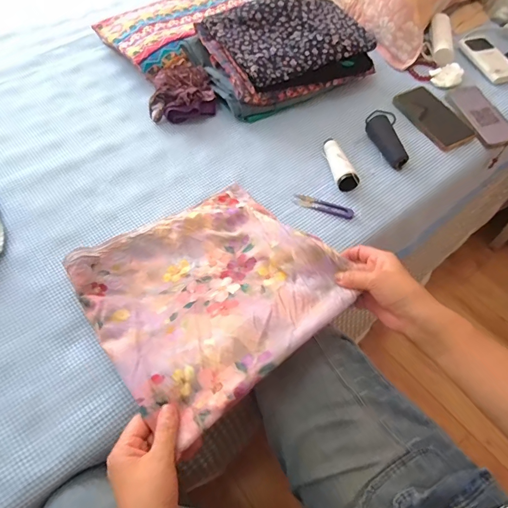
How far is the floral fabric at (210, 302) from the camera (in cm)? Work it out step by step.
Opposite edges: (143, 415), (332, 248)
Physical size parallel to the image plane ≈ 32.9 cm
Size in the image = √((332 − 143)² + (415 − 248)²) = 252 px
Focal length ≈ 370 px
Depth = focal length × physical size / size in the image = 370 × 32.9 / 252 = 48.3 cm
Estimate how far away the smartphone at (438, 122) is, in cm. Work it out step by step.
Opposite edges: (404, 91), (462, 144)
Physical size parallel to the image plane ≈ 15.3 cm
Size in the image = √((462 − 404)² + (144 − 91)²) = 79 px
Depth = focal length × physical size / size in the image = 370 × 15.3 / 79 = 71.7 cm
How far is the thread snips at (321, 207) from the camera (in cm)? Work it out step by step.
Opposite edges: (294, 197), (354, 215)
Physical size parallel to the image plane ≈ 10.5 cm
Size in the image = √((354 − 294)² + (215 − 197)²) = 63 px
Depth = focal length × physical size / size in the image = 370 × 10.5 / 63 = 61.7 cm
